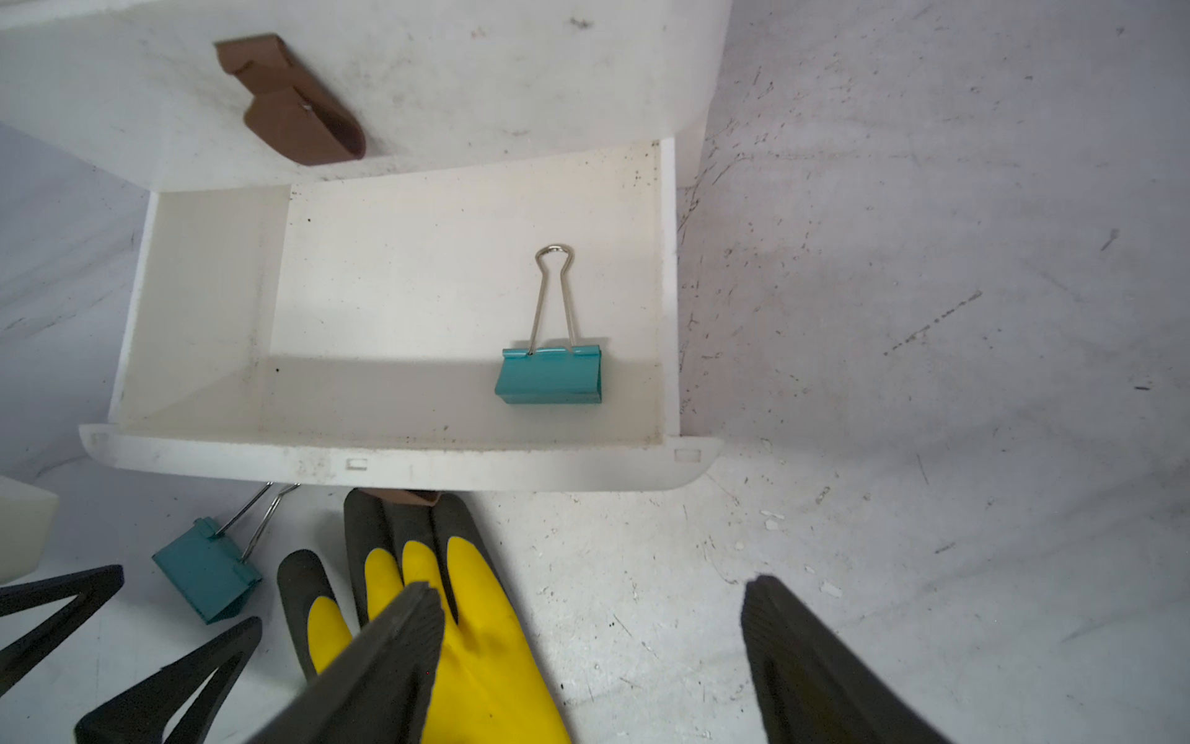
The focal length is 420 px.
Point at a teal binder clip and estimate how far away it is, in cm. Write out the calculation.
Pixel: (543, 376)
Edge pixels: (548, 245), (548, 403)
Span in the image = 403 - 245 = 158 px
Physical span ~ 8.4 cm
Distance = focal length * physical span / span in the image = 420 * 8.4 / 158 = 22.3 cm
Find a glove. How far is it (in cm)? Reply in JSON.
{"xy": [406, 544], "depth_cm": 20.3}
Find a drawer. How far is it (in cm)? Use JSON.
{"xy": [328, 311], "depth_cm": 25.1}
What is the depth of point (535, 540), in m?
0.221
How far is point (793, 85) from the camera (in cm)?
23.7
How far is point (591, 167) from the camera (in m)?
0.237
